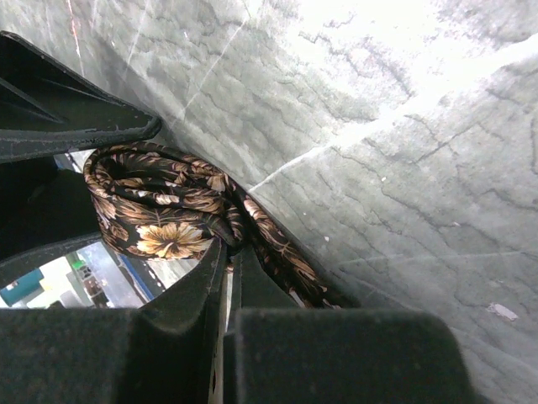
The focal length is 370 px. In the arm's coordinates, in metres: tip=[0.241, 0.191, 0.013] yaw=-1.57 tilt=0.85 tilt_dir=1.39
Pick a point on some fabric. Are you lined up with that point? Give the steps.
Fabric: pixel (228, 247)
Going straight down, the gripper lands at: (247, 237)
Gap right in the image ~ 0.008 m, after correcting for the viewing angle (in raw pixels, the point is left of the landing spot)
Gap up in the image ~ 0.013 m, after correcting for the viewing angle (in raw pixels, the point is below the landing spot)
Image right, in the arm's axes = (cos(yaw), sin(yaw)) = (cos(-1.57), sin(-1.57)) = (0.001, -1.000)
Image up, in the arm's axes = (-sin(yaw), cos(yaw)) = (1.000, 0.001)
Move = gap right * image right + gap up * image up = 0.008 * (0.001, -1.000) + 0.013 * (1.000, 0.001) = (0.013, -0.008) m
Goal = tip + move = (0.241, 0.191) + (0.013, -0.008) = (0.254, 0.183) m
Length of the move = sqrt(0.013**2 + (-0.008)**2) = 0.015 m
Lined up (within 0.02 m)? 0.015 < 0.02, so yes
